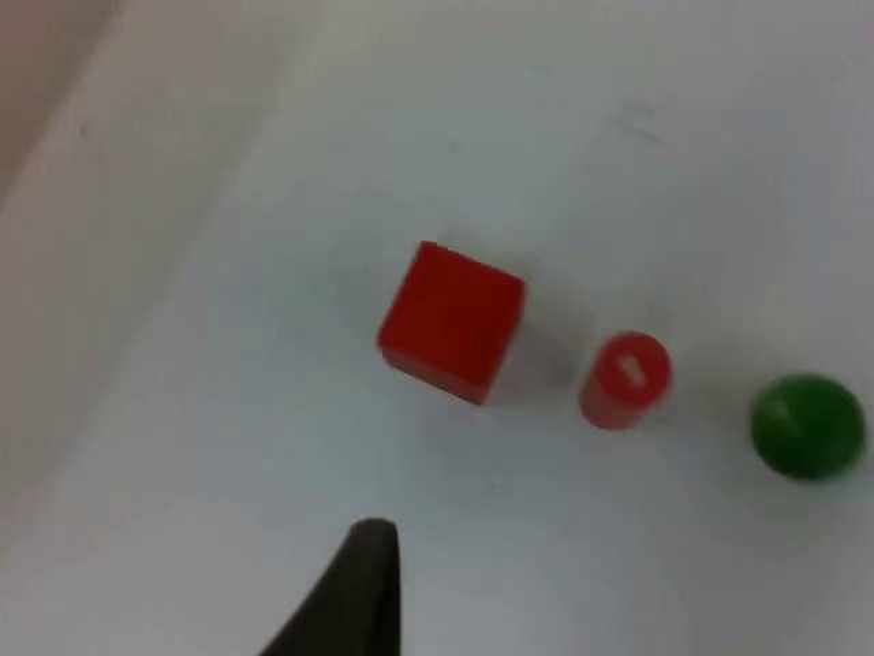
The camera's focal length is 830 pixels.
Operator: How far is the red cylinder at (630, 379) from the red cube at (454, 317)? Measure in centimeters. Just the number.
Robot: 7.5
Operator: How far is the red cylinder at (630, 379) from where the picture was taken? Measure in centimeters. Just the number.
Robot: 31.9
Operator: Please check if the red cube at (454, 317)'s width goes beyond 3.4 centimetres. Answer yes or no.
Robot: yes
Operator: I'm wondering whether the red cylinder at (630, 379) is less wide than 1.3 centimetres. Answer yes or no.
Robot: no
